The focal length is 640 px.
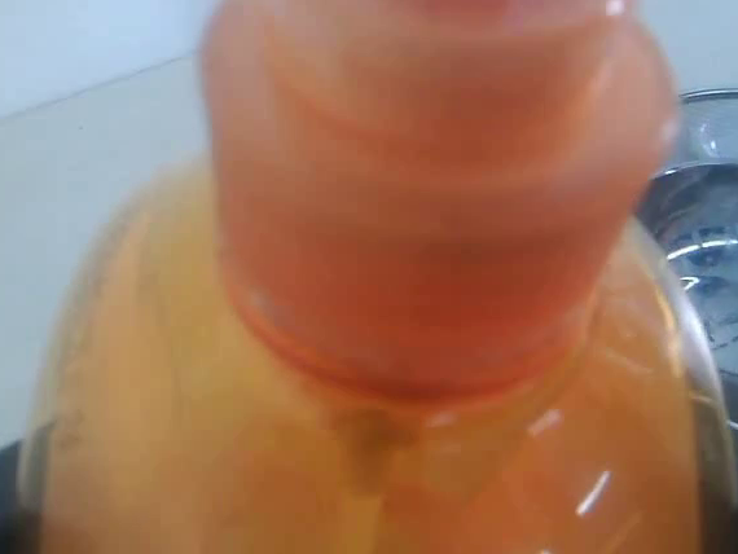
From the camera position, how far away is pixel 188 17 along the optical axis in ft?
1.584

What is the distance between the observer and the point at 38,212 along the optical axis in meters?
0.423

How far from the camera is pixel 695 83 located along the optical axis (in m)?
0.441

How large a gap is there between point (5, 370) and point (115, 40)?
0.831 feet

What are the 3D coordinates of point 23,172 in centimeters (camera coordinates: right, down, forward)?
(-23.9, -7.3, 44.7)

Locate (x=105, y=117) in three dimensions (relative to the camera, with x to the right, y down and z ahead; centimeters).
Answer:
(-19.5, -11.9, 47.5)

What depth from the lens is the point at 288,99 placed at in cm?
41.1

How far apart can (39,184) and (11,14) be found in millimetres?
112

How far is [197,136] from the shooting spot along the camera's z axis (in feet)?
1.491

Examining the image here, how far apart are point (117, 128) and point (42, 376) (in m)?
0.201

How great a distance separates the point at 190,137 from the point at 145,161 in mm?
35

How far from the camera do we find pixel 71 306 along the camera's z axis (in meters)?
0.373

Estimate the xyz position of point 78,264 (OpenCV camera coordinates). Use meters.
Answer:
(-0.177, -0.008, 0.393)

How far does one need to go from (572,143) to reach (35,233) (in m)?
0.353

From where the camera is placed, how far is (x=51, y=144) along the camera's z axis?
0.462m

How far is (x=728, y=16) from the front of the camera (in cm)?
48.3

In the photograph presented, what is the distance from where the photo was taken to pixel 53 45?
0.451 meters

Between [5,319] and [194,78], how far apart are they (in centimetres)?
22.7
